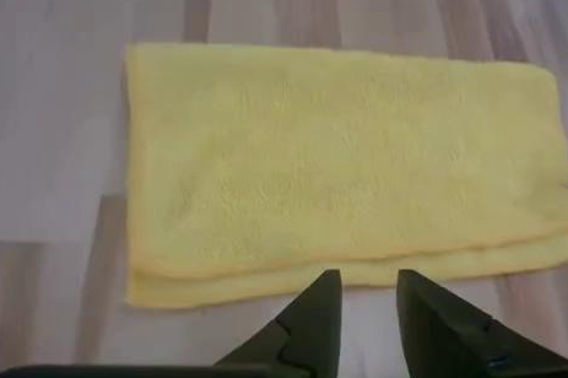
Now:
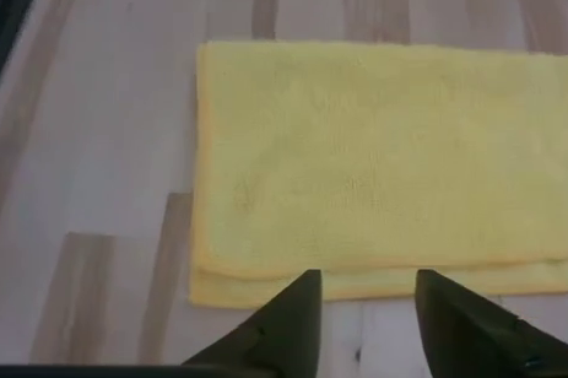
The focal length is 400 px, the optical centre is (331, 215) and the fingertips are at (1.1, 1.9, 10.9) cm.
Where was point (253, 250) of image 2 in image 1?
[192, 251]
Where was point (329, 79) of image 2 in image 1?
[263, 81]
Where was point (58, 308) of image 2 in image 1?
out of view
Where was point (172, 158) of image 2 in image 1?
[102, 163]
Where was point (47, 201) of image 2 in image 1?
out of view
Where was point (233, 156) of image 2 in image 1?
[168, 159]
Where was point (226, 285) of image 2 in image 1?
[166, 286]
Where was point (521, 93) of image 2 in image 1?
[444, 96]
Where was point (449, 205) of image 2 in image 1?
[381, 201]
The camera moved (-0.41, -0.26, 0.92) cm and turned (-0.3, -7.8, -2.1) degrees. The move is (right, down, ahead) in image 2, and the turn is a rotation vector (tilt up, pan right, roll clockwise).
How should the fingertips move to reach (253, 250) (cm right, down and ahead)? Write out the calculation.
Match in image 1: (192, 251)
Lens distortion: small
Without the rotation = (192, 251) rotated by (0.3, 7.8, 2.1) degrees = (250, 244)
Shift in y = 244 - 250 = -6 px, too small to triangulate
Estimated depth ≈ 20.3 cm
Right of the camera = (x - centre x) × depth / focal length = (253 - 331) × 20.3 / 400 = -4.0 cm
Down from the camera = (y - centre y) × depth / focal length = (250 - 215) × 20.3 / 400 = 1.8 cm
Offset = (right, down, depth) - fingertips = (-4.0, 1.8, 20.3) - (1.1, 1.9, 10.9) = (-5.1, -0.1, 9.4) cm
Between the fingers? no
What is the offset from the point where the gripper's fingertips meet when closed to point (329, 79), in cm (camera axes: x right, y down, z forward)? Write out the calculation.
Match in image 1: (263, 81)
Lens distortion: small
Without the rotation = (263, 81) rotated by (0.3, 7.8, 2.1) degrees = (323, 79)
Shift in x = 323 - 329 = -6 px, too small to triangulate
Estimated depth ≈ 24.6 cm
Right of the camera = (x - centre x) × depth / focal length = (329 - 331) × 24.6 / 400 = -0.1 cm
Down from the camera = (y - centre y) × depth / focal length = (79 - 215) × 24.6 / 400 = -8.4 cm
Offset = (right, down, depth) - fingertips = (-0.1, -8.4, 24.6) - (1.1, 1.9, 10.9) = (-1.2, -10.3, 13.7) cm
Between the fingers? no
